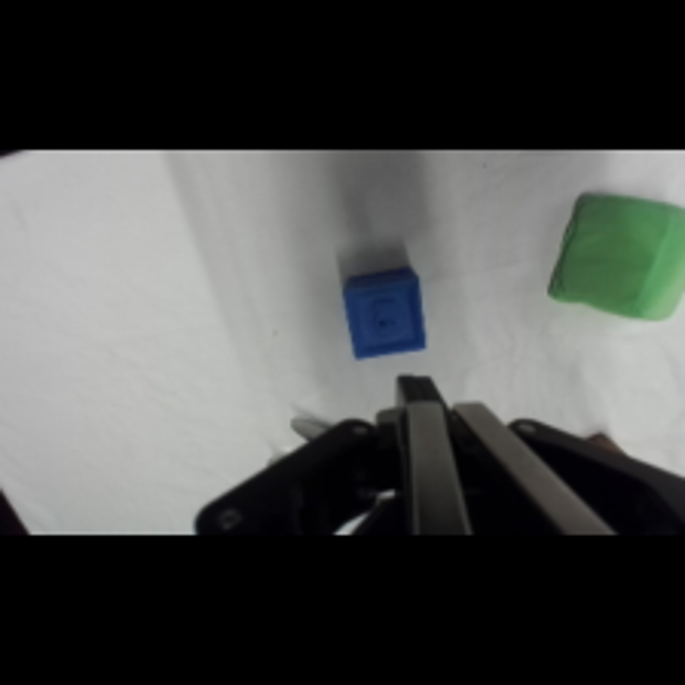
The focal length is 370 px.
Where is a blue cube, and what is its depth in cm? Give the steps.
Position in the image: (383, 310)
Edge pixels: (350, 318), (420, 308)
Apparent size = sqrt((420 - 350)^2 + (318 - 308)^2) = 71 px
Actual size ≈ 5.1 cm
Distance = focal length * actual size / apparent size = 370 * 5.1 / 71 = 26.6 cm
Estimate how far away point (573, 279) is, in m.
0.291
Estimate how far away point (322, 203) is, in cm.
29.4
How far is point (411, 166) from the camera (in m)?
0.282
